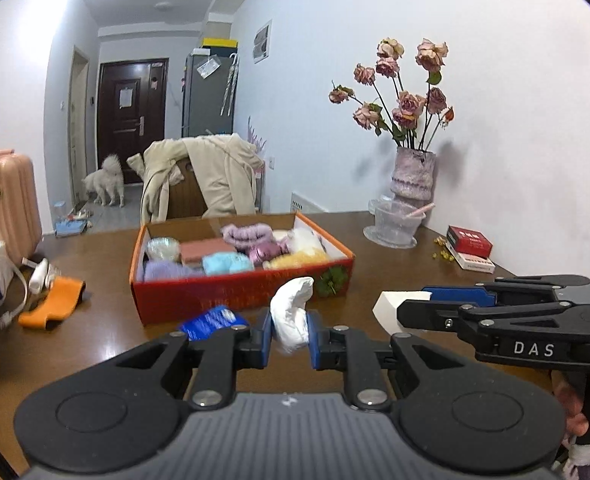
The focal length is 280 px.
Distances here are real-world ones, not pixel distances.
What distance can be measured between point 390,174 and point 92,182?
3590mm

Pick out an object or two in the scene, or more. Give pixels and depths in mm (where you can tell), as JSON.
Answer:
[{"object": "blue tissue pack", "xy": [212, 323]}, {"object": "orange strap", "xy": [51, 304], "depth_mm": 307}, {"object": "red cardboard box", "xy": [235, 292], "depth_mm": 364}, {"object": "clear bowl", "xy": [394, 224]}, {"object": "crumpled white soft wad", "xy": [292, 311], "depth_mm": 147}]

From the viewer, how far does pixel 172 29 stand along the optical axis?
309.8 cm

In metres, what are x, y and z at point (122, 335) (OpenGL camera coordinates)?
(-0.225, -0.124, -0.306)

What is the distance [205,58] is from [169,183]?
218.0 centimetres

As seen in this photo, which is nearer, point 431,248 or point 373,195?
point 431,248

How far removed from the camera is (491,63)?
518 mm

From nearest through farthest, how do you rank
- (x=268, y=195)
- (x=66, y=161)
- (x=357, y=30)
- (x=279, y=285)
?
1. (x=279, y=285)
2. (x=357, y=30)
3. (x=268, y=195)
4. (x=66, y=161)

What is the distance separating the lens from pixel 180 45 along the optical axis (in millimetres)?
3437

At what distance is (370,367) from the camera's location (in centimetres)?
7.3

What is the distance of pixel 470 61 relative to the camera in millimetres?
579

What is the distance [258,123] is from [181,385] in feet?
7.657

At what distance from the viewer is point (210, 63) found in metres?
2.465

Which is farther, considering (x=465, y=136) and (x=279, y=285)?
(x=465, y=136)

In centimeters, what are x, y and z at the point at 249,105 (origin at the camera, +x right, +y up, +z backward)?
(-41.0, 121.5, -234.3)

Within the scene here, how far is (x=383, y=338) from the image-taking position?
359 millimetres

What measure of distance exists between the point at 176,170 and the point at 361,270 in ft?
2.949

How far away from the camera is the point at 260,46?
75.72 inches
